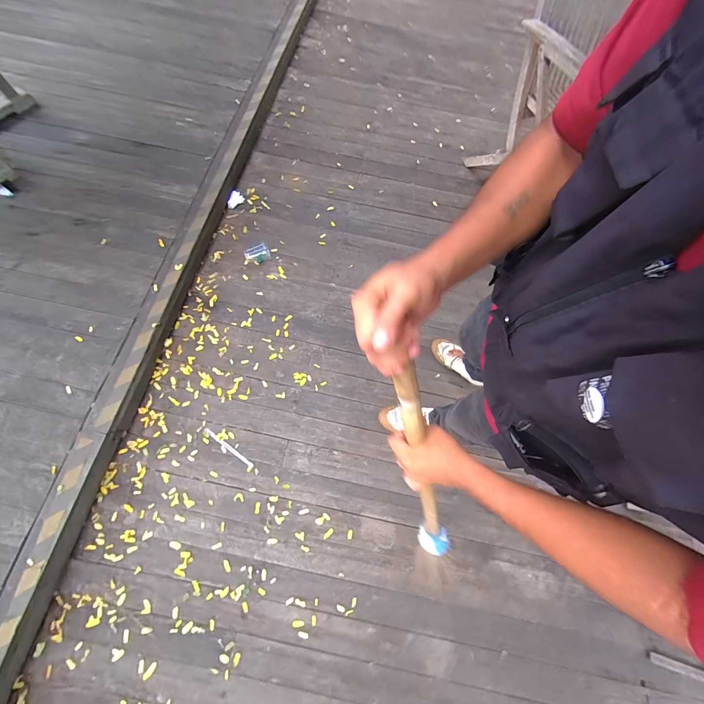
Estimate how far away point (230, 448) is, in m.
1.159
